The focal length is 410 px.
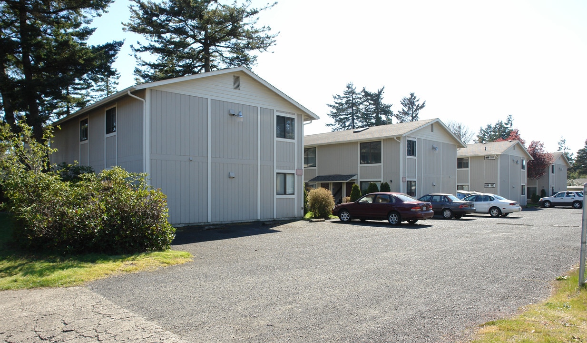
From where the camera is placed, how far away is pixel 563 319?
17.0ft

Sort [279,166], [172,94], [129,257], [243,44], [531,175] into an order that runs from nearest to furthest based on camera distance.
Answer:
[129,257], [172,94], [279,166], [243,44], [531,175]

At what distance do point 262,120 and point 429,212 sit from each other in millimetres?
8707

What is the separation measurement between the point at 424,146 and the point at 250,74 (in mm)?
16636

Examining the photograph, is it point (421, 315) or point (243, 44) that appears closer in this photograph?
point (421, 315)

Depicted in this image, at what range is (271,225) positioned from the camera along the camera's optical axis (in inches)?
712

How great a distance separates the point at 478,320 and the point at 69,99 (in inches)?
1054

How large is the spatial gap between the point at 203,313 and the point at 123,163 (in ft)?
41.5

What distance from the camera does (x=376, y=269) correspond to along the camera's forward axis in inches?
336

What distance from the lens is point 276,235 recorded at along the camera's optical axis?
48.6ft

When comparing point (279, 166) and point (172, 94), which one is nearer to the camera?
point (172, 94)

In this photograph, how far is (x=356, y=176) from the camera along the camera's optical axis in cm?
2983

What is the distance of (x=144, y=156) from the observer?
50.3ft

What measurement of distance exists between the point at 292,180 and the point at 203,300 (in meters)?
14.6

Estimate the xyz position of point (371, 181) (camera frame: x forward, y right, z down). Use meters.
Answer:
(29.14, 5.51, 0.72)

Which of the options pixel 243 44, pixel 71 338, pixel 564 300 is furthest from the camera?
pixel 243 44

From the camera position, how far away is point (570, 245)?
471 inches

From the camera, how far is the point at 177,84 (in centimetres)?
1642

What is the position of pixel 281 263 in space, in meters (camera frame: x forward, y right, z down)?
(9.38, -0.28, 2.10)

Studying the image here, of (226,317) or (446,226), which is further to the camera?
(446,226)

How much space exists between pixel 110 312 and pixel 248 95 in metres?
14.1

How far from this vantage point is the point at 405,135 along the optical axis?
27406 mm

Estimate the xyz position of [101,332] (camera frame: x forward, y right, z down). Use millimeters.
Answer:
(4973, -2321, 1947)
